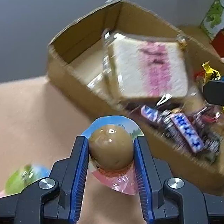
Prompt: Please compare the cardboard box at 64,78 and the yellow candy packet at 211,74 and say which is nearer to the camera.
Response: I'd say the yellow candy packet.

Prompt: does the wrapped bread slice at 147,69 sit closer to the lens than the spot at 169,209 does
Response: No.

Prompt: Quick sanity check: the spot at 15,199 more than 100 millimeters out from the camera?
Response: No.

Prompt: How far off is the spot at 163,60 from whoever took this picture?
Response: It's roughly 27 centimeters from the lens.

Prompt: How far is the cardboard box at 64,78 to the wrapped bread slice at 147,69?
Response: Somewhere around 10 centimeters.

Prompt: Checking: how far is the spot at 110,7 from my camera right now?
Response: 29 centimeters.

